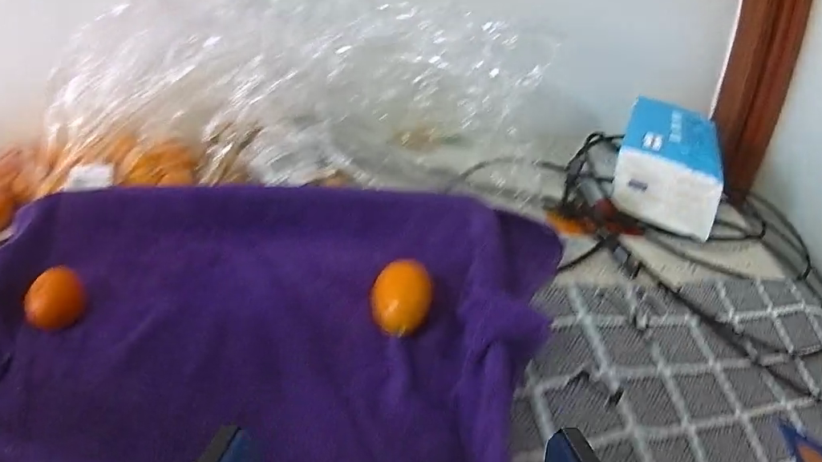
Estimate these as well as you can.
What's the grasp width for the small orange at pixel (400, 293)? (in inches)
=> 1.3 inches
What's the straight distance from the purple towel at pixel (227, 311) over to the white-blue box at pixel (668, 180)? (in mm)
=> 324 millimeters
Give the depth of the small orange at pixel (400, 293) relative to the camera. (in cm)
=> 25.9 centimeters
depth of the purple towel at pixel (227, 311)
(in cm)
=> 27.9 centimeters
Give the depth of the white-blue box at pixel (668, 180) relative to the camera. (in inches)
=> 12.9 inches
